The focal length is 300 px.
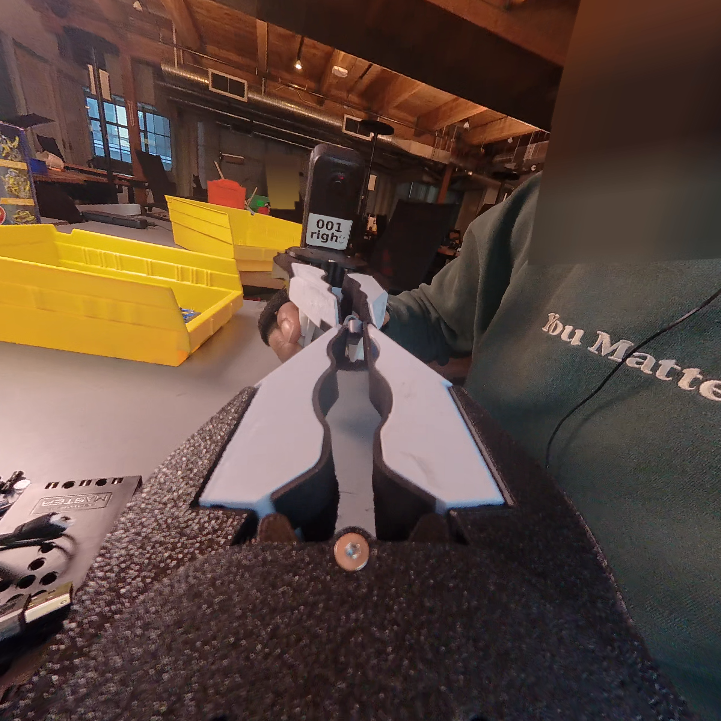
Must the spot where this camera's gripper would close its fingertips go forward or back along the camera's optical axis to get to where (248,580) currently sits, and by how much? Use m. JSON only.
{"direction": "back", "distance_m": 0.104}

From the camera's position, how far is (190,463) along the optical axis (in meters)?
0.072

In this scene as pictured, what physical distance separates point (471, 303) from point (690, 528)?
28.7 centimetres

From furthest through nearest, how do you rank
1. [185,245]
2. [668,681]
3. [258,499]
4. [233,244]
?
[185,245]
[233,244]
[668,681]
[258,499]

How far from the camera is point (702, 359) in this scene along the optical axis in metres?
0.170

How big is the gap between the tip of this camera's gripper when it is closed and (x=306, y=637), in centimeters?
12.2

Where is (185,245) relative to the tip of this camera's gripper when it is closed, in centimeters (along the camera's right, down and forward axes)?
(-40.6, -25.1, 54.8)

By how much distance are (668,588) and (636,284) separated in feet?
0.586

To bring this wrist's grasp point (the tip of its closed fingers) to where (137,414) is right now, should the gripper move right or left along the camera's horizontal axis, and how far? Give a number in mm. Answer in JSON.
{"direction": "left", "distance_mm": 208}

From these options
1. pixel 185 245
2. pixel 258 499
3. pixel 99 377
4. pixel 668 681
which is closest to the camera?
pixel 258 499

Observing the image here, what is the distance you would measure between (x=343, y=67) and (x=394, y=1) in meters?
2.550

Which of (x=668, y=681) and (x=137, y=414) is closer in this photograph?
(x=668, y=681)

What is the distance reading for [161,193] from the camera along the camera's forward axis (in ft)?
8.612

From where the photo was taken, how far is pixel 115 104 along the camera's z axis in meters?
4.538

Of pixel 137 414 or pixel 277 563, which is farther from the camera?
pixel 137 414

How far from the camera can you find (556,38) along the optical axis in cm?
332.0

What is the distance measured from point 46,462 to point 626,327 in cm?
41.8

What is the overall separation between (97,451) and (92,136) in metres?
6.975

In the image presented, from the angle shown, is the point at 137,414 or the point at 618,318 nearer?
the point at 618,318

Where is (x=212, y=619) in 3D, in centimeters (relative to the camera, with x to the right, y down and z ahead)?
(-2.2, 3.8, 4.4)

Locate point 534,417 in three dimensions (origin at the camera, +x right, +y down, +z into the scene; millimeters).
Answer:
(142, 47, 247)

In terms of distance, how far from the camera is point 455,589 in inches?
1.87

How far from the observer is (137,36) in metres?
4.395

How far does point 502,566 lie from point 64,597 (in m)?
0.181

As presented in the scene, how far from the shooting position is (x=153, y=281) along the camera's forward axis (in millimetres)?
495

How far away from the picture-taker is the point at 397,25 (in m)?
3.022

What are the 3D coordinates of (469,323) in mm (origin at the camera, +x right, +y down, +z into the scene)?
(148, -51, 410)
